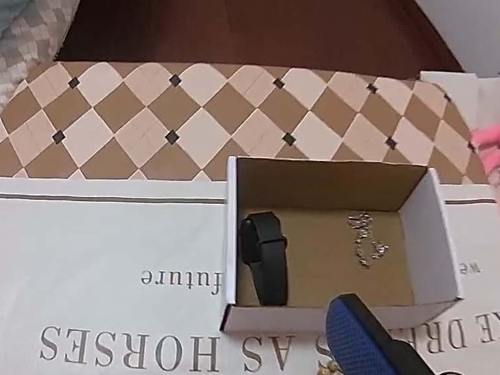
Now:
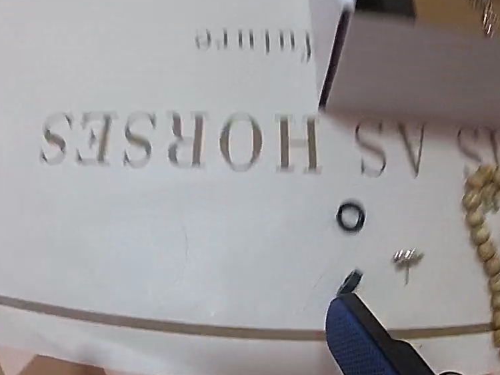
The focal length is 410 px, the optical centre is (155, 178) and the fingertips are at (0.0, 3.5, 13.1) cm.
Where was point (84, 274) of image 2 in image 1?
out of view
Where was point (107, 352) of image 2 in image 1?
out of view
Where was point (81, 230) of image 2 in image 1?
out of view
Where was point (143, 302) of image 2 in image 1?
out of view
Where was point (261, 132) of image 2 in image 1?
[182, 347]
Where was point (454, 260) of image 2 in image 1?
out of view
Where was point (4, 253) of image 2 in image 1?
out of view
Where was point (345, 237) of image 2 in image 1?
out of view
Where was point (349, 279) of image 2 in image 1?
out of view
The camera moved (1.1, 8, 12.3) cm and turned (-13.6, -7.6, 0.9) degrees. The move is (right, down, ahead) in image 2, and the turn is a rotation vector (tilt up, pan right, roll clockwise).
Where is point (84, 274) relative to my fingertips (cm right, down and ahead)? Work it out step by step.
Match in image 1: out of view, so can't triangulate
Estimated depth ≈ 18.4 cm
Right of the camera = (x - centre x) · depth / focal length = (84 - 155) · 18.4 / 410 = -3.2 cm
Down from the camera = (y - centre y) · depth / focal length = (274 - 178) · 18.4 / 410 = 4.3 cm
From the fingertips = (right, down, depth) - fingertips = (-3.2, 4.3, 18.4) - (0.0, 3.5, 13.1) = (-3.2, 0.8, 5.3) cm
Would the fingertips close on that exact spot? no
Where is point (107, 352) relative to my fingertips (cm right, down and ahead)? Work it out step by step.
Match in image 1: out of view, so can't triangulate
Estimated depth ≈ 16.8 cm
Right of the camera ≈ -2.1 cm
Down from the camera ≈ 7.7 cm
From the fingertips = (right, down, depth) - fingertips = (-2.1, 7.7, 16.8) - (0.0, 3.5, 13.1) = (-2.1, 4.2, 3.7) cm
Would the fingertips close on that exact spot? no
